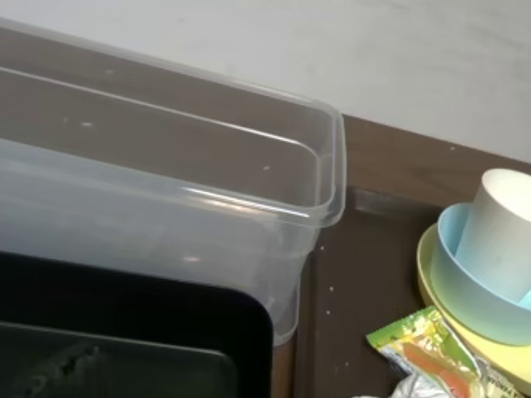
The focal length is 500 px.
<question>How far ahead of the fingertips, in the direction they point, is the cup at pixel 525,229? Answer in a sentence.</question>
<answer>The axial distance from the jaws to the cup at pixel 525,229 is 20.8 cm.</answer>
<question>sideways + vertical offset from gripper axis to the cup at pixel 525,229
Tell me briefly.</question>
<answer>You'd move 12.0 cm to the right and 9.3 cm down.</answer>
